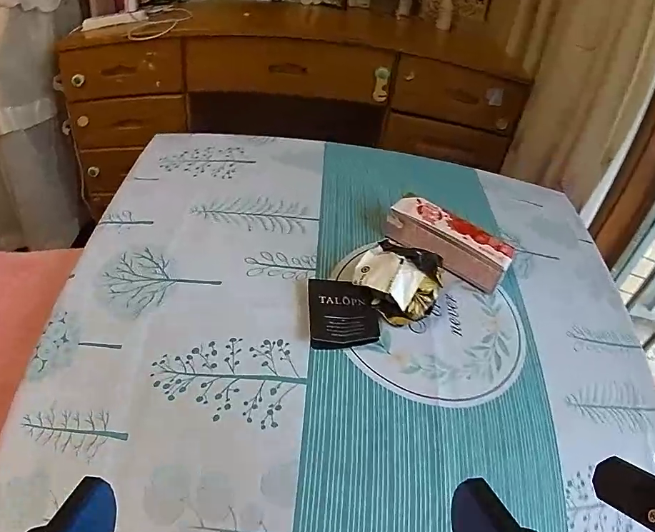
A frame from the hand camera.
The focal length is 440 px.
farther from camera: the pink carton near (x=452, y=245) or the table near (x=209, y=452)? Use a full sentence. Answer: Of the pair the pink carton near (x=452, y=245) and the table near (x=209, y=452), the one farther out is the pink carton.
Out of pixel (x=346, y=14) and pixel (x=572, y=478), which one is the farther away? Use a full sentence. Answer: Between pixel (x=346, y=14) and pixel (x=572, y=478), the greater distance from the camera belongs to pixel (x=346, y=14).
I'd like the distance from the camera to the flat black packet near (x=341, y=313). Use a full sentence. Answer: The z-distance from the camera to the flat black packet near (x=341, y=313) is 15.2 inches.
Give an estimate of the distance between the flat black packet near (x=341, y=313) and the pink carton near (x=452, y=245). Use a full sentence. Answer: distance from the flat black packet near (x=341, y=313) to the pink carton near (x=452, y=245) is roughly 5.6 inches
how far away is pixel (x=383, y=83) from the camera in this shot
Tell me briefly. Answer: The depth of pixel (x=383, y=83) is 39.0 inches.
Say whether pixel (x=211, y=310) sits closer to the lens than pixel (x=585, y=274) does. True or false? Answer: true
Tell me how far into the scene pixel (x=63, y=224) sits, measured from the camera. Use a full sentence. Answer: The estimated depth of pixel (x=63, y=224) from the camera is 47.5 inches.
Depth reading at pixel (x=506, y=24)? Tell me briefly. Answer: The distance between the lens and pixel (x=506, y=24) is 42.9 inches.
